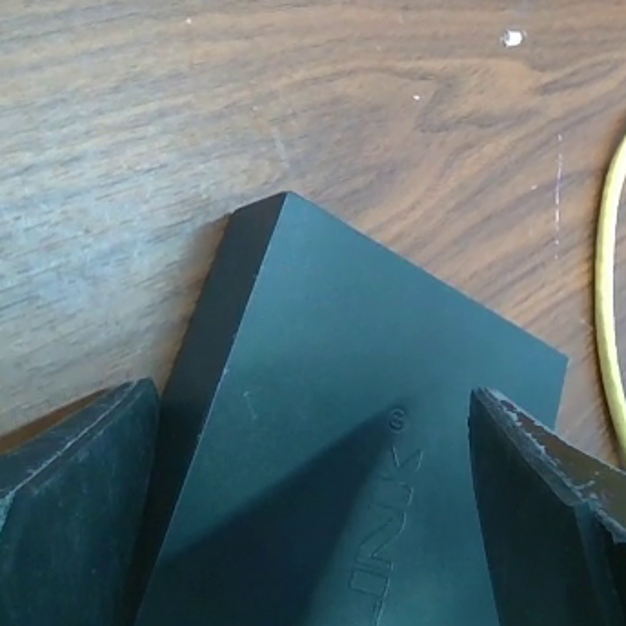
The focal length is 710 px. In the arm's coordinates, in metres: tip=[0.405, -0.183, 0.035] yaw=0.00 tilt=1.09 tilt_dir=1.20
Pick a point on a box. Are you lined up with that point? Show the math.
Box: pixel (341, 481)
Going straight down, the gripper lands at: (312, 403)
Error right in the picture ~ 0.006 m
Error up in the picture ~ -0.016 m
Picture right, in the arm's axes = (cos(yaw), sin(yaw)) = (cos(0.00), sin(0.00)) = (1.000, 0.000)
Picture up, in the arm's axes = (-sin(yaw), cos(yaw)) = (0.000, 1.000)
Move = error right * picture right + error up * picture up = 0.006 * (1.000, 0.000) + (-0.016) * (0.000, 1.000) = (0.006, -0.016) m
New position = tip + move = (0.405, -0.183) + (0.006, -0.016) = (0.411, -0.199) m
Distance to move = sqrt(0.006**2 + (-0.016)**2) = 0.017 m
Lined up (within 0.02 m)? 0.017 < 0.02, so yes
